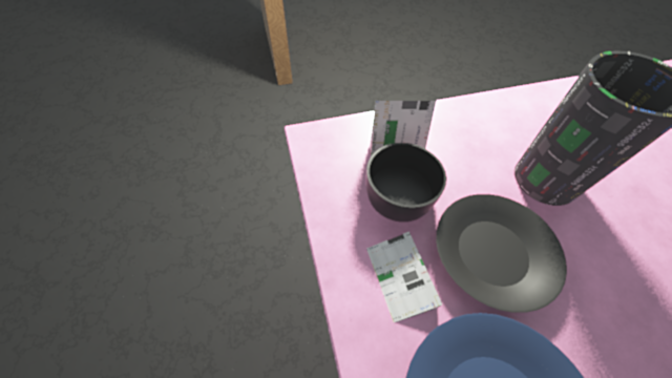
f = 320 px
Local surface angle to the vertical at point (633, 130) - 1 degree
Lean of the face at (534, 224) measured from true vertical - 59 degrees
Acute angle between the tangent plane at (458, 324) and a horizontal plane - 25 degrees
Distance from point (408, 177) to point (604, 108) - 24.8 cm
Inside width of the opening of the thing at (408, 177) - 10.7 cm
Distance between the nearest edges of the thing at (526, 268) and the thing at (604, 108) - 4.0 cm
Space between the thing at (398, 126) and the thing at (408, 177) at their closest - 2.3 cm
